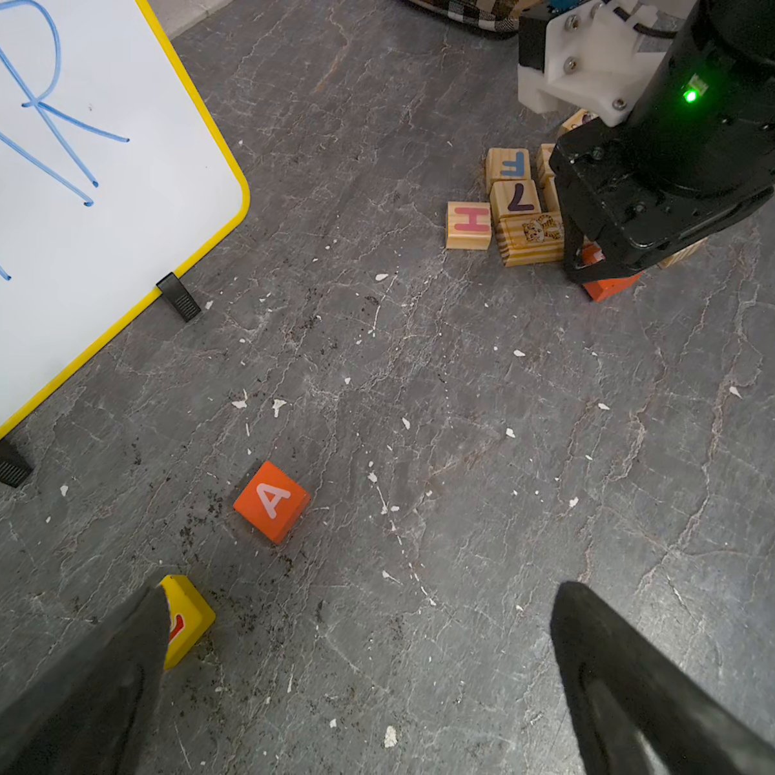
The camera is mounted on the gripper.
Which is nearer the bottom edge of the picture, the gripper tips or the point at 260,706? The point at 260,706.
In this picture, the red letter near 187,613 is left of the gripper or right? Left.
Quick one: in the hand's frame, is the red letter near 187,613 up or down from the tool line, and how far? Down 11 cm.
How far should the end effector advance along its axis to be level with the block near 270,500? 12 cm.
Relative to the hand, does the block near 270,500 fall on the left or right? Left.
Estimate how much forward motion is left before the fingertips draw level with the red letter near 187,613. 8 cm.
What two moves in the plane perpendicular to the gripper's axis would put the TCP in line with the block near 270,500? Left 5 cm, down 8 cm.
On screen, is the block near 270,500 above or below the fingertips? Above.
